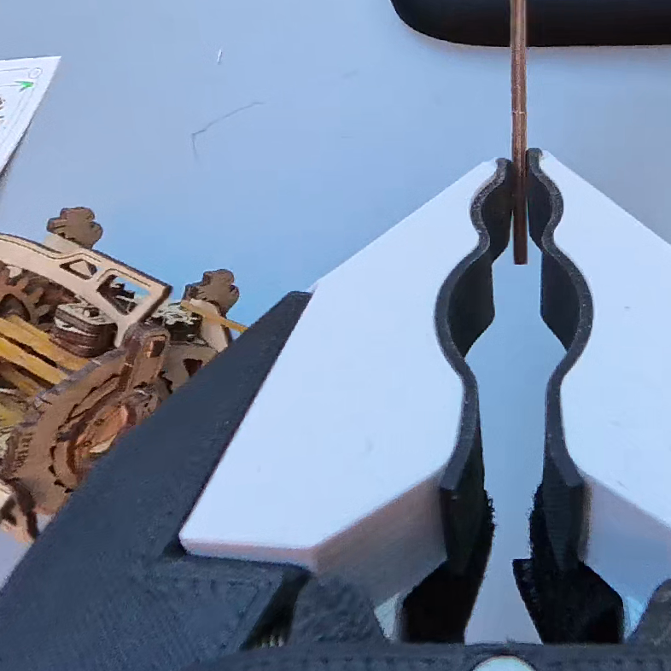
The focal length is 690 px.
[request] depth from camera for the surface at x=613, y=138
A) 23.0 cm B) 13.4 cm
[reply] A
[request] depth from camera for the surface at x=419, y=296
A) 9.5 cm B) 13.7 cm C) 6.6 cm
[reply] A
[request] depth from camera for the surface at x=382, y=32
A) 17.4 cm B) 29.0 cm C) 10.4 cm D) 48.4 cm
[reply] B
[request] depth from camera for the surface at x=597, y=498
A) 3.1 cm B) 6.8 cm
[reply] B
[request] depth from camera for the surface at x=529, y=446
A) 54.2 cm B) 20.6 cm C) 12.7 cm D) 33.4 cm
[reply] B
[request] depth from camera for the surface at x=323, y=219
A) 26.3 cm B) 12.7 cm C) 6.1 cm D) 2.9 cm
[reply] A
